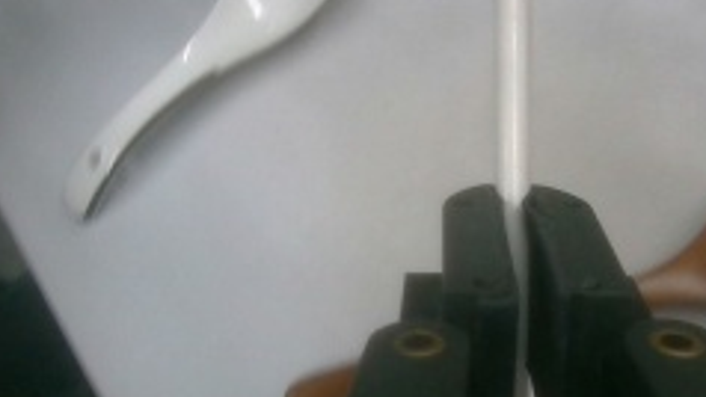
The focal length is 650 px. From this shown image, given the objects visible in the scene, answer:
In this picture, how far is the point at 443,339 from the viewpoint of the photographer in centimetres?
6.8

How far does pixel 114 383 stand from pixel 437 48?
14.4cm

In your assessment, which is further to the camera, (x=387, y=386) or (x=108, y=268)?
(x=108, y=268)

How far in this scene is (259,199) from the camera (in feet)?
0.698

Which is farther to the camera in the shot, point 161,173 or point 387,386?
point 161,173

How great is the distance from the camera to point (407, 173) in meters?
0.199

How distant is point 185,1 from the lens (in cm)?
25.3

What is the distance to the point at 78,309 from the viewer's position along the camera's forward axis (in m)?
0.220

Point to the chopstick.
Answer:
[511, 28]

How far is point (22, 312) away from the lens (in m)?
0.368

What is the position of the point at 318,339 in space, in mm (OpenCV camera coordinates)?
(-9, 41, 190)

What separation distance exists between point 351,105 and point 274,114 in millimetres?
27

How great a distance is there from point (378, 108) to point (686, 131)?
0.095 meters

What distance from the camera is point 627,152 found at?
0.178m

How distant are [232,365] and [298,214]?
0.048m

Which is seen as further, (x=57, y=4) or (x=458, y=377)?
(x=57, y=4)

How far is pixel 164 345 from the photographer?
0.206m

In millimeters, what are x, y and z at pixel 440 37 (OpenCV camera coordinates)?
(30, -54, 212)
